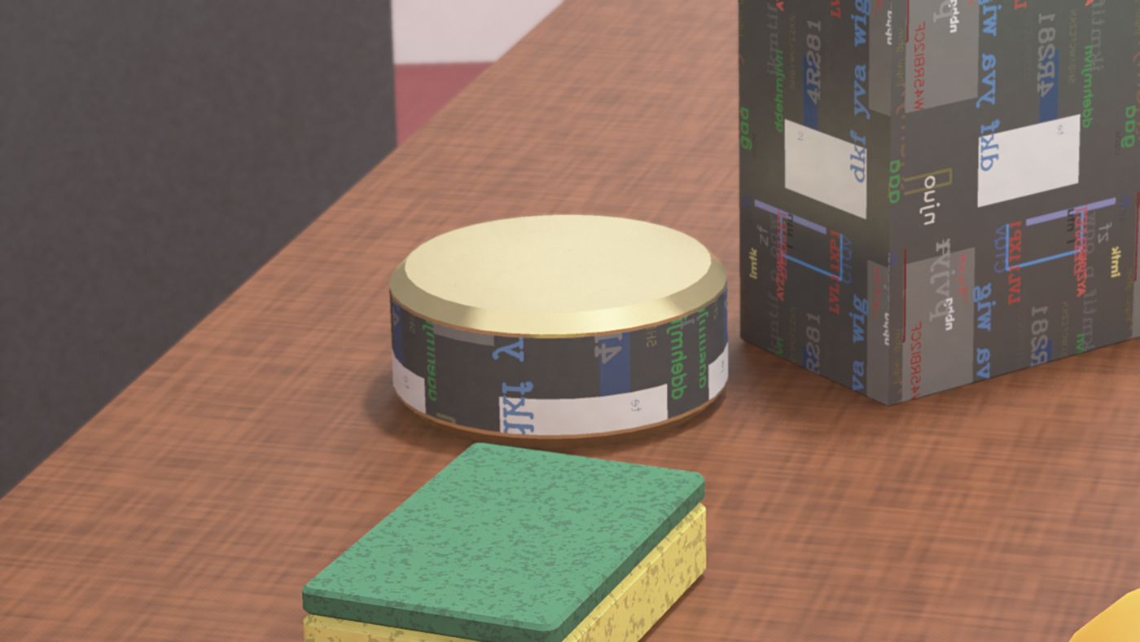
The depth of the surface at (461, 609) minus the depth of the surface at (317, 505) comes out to -11.7 cm.
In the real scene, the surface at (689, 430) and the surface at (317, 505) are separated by 9.9 cm, point to point.
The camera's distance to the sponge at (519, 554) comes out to 73.9 cm.
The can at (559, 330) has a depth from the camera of 84.8 cm.
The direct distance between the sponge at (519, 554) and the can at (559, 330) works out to 11.9 cm.
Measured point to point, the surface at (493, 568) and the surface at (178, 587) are 9.0 cm apart.
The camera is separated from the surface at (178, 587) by 78.8 cm.
